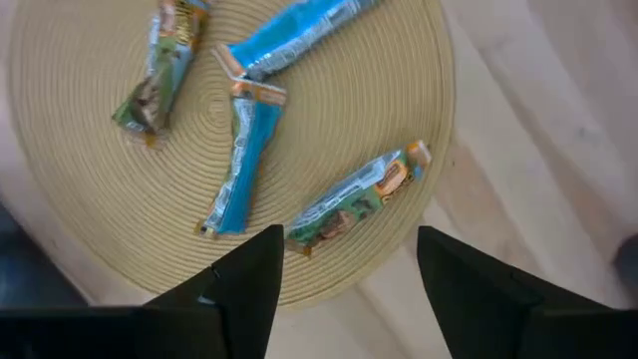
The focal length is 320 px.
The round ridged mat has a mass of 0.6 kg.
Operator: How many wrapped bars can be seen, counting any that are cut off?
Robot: Four
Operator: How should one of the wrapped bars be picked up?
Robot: Gently, across its narrow middle
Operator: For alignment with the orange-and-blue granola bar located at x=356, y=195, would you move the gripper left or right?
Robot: right
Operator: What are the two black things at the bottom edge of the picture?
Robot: Gripper fingers
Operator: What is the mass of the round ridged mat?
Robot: 0.6 kg
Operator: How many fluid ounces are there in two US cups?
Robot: Two US cups hold 16 US fluid ounces.
